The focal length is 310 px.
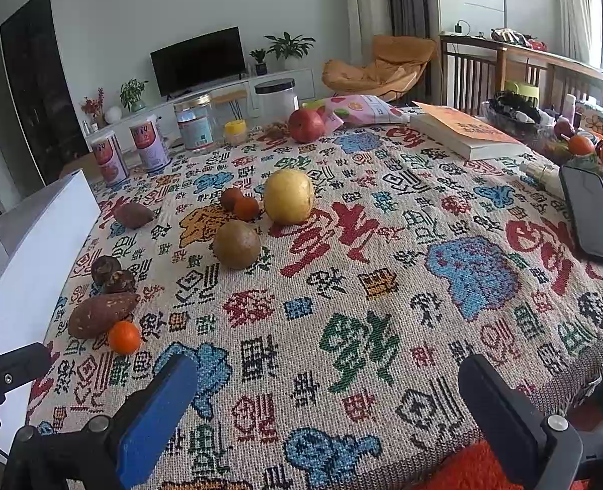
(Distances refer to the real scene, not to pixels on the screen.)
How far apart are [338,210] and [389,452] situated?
0.274 m

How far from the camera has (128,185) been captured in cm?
58.9

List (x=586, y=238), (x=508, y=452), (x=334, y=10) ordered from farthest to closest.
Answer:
(x=334, y=10) > (x=586, y=238) > (x=508, y=452)

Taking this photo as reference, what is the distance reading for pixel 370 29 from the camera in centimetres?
221.0

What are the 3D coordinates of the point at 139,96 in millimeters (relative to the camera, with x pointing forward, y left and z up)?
(2495, 1606, 1475)

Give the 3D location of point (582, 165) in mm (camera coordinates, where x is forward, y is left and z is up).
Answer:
(446, -599, 190)

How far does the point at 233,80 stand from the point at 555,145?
277.7cm

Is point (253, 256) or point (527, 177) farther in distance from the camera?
point (527, 177)

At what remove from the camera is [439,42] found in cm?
185.3

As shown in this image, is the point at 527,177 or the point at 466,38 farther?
the point at 466,38

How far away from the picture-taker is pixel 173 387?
0.089m

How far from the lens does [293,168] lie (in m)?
0.488

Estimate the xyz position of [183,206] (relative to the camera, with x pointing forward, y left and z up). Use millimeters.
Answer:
(452, 182, 62)

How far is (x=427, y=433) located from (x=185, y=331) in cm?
21.5

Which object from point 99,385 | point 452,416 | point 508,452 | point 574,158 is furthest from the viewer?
point 574,158

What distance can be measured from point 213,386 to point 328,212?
239mm

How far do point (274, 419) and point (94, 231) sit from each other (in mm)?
465

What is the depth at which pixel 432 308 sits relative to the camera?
236 mm

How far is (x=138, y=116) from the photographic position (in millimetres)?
2526

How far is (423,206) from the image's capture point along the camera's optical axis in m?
0.353

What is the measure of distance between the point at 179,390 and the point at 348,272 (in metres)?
0.214

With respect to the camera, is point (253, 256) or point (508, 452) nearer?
point (508, 452)

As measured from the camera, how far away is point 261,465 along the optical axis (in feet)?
0.526
